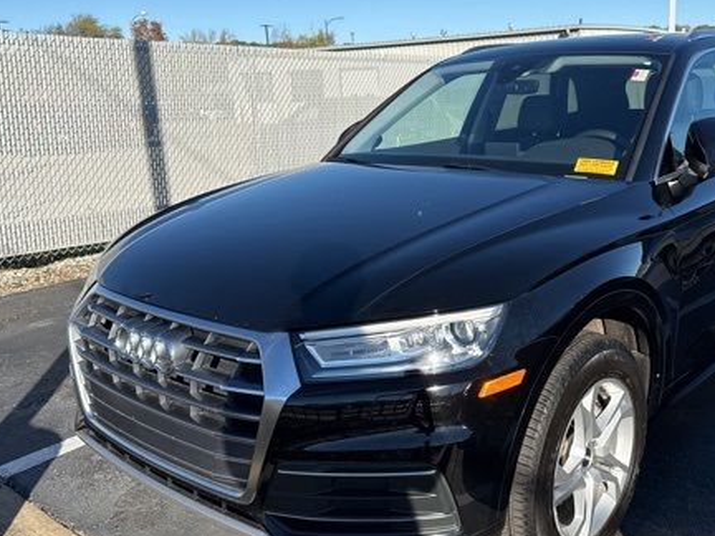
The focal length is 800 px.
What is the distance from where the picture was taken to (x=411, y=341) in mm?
2180

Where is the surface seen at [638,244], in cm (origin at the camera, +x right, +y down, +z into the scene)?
(97, -8, 271)

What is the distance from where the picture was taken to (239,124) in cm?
925

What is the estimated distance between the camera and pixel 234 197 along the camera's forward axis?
11.2 ft

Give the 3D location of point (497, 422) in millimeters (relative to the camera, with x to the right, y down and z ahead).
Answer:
(386, 426, 2173)

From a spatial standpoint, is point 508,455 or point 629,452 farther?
point 629,452

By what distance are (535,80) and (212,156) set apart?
5814 mm

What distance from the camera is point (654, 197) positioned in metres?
2.91

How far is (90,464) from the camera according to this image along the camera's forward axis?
147 inches

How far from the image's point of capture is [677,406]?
3.96 m

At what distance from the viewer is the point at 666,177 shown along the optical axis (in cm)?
299

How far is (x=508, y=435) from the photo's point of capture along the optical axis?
2200 mm

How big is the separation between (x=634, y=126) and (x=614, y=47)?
0.70 metres

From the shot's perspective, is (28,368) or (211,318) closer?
(211,318)

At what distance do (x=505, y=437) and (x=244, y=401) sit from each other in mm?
730

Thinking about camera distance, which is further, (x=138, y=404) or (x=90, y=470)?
(x=90, y=470)

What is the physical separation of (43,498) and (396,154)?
2.15m

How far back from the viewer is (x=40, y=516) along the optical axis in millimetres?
3306

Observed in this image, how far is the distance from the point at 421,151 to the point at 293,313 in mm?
1728

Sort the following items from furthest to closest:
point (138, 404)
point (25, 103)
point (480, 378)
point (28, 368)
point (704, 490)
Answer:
point (25, 103)
point (28, 368)
point (704, 490)
point (138, 404)
point (480, 378)

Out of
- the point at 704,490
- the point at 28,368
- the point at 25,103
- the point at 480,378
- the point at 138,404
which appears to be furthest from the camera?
the point at 25,103

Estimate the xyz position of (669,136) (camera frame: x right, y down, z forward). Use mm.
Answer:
(1254, -530, 3131)

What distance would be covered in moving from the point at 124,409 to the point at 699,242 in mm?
2217
